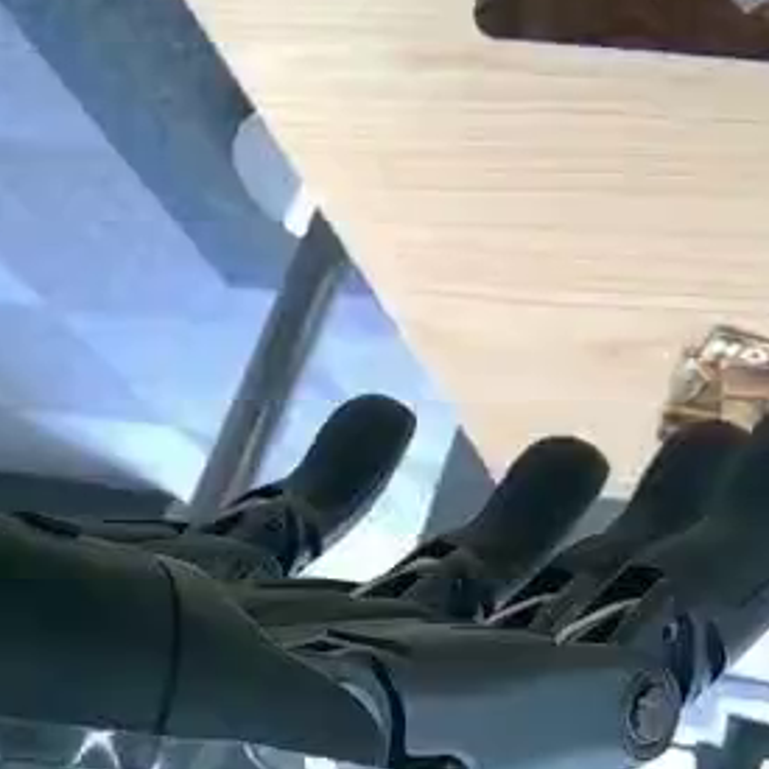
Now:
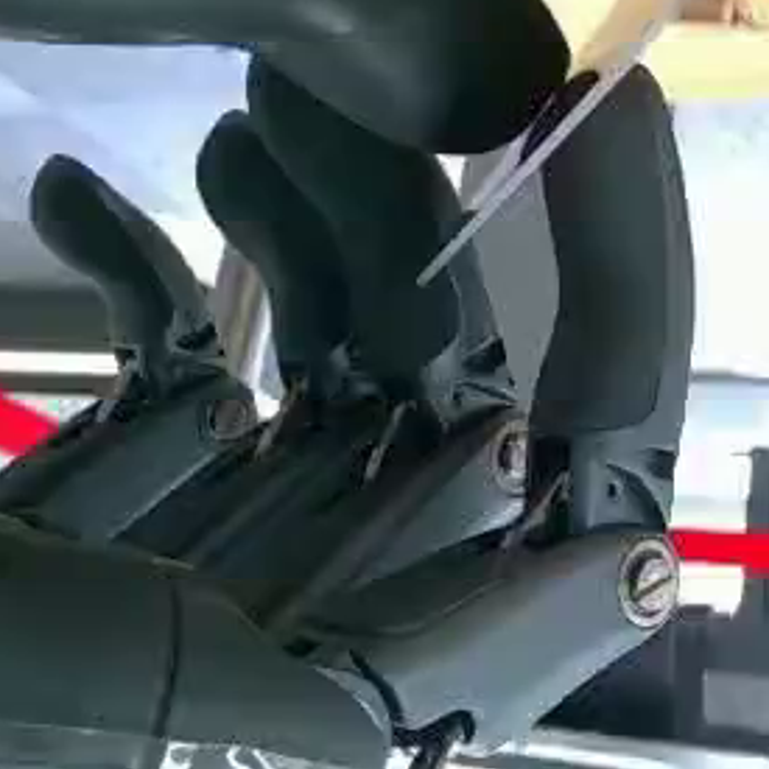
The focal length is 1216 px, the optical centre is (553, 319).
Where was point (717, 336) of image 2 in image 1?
hidden
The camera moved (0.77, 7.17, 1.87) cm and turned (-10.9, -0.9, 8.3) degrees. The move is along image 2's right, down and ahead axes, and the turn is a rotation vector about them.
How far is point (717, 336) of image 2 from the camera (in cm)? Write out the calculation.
Match in image 1: hidden, so can't triangulate
Depth ≈ 305.1 cm
